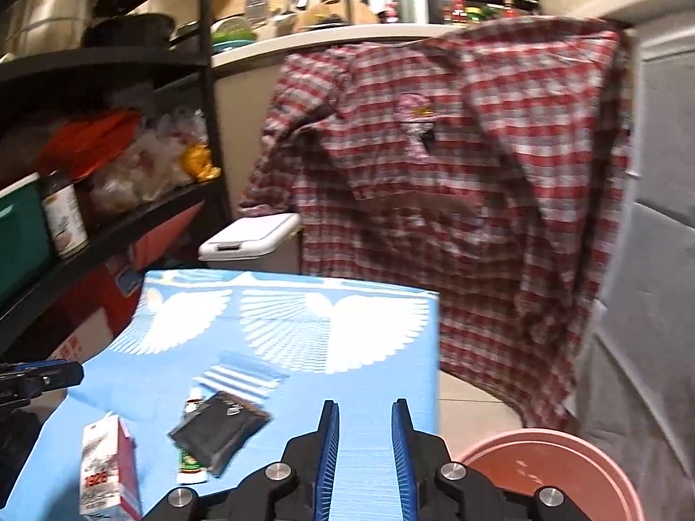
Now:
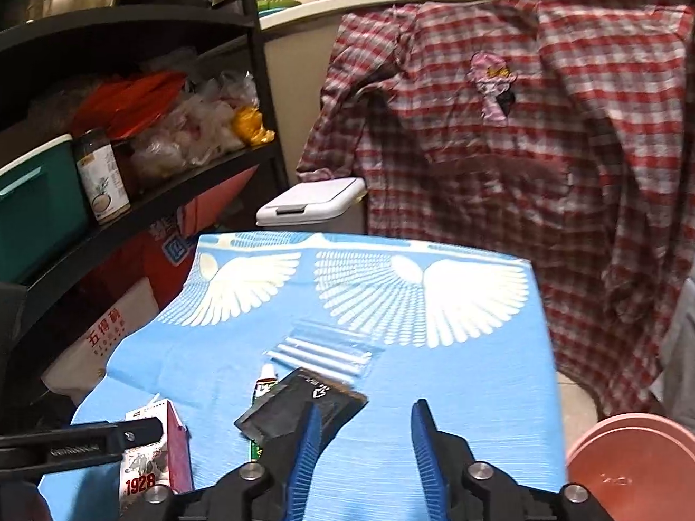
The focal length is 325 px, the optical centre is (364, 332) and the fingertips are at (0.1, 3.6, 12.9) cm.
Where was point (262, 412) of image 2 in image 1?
[189, 425]
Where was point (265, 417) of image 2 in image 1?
[192, 430]
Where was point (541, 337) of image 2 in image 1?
[431, 363]
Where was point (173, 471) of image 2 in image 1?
[120, 469]
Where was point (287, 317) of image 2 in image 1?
[215, 348]
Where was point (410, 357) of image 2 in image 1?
[311, 381]
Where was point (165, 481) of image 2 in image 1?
[114, 476]
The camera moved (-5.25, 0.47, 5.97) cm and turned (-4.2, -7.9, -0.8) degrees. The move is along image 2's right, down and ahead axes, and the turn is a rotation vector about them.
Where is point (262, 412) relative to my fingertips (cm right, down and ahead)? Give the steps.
Match in image 1: (189, 425)
Lens distortion: too large to triangulate
Depth ≈ 24.9 cm
Right of the camera ≈ -8.3 cm
Down from the camera ≈ 6.4 cm
Offset = (right, down, depth) - fingertips = (-8.3, 6.4, 24.9) - (0.1, 3.6, 12.9) = (-8.4, 2.8, 12.0) cm
Between the fingers? no
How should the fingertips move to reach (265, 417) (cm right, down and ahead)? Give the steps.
Match in image 1: (192, 430)
Lens distortion: too large to triangulate
Depth ≈ 24.5 cm
Right of the camera ≈ -7.9 cm
Down from the camera ≈ 6.7 cm
Offset = (right, down, depth) - fingertips = (-7.9, 6.7, 24.5) - (0.1, 3.6, 12.9) = (-8.0, 3.1, 11.6) cm
Between the fingers? no
